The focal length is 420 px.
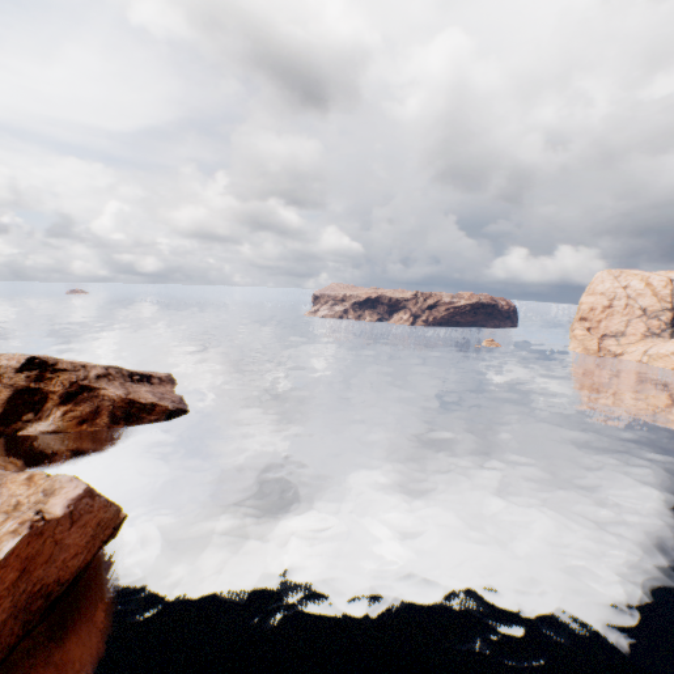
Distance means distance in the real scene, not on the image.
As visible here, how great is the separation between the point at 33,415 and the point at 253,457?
31014 millimetres

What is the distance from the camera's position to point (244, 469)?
4899 cm

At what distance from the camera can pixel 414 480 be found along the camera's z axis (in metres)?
47.9

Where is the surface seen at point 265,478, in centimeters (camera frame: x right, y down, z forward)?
(-800, 1575, 4712)

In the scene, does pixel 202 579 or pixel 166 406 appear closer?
pixel 202 579

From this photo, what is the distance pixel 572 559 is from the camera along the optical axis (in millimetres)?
35630

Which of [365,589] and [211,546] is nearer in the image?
[365,589]

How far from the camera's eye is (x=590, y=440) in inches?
2438

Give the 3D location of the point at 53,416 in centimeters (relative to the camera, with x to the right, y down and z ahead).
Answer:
(-3829, 1079, 5732)

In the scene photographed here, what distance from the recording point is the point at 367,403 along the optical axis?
74536 millimetres

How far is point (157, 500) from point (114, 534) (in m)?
9.16

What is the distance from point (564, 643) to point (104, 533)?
32580 mm

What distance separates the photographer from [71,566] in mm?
28489

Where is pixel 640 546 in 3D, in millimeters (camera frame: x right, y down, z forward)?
(27288, 18829, 37681)

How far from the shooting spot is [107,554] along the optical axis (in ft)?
112

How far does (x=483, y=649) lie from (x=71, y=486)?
29303 millimetres

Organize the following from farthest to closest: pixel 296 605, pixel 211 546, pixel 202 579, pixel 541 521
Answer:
1. pixel 541 521
2. pixel 211 546
3. pixel 202 579
4. pixel 296 605

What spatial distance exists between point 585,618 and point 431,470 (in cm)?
2215

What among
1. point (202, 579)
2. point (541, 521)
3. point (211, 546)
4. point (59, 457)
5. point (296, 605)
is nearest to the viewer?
point (296, 605)

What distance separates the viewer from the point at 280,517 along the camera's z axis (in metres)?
39.9

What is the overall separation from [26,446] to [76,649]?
35224 mm

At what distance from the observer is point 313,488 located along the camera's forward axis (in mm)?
45270

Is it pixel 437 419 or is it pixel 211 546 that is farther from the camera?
pixel 437 419
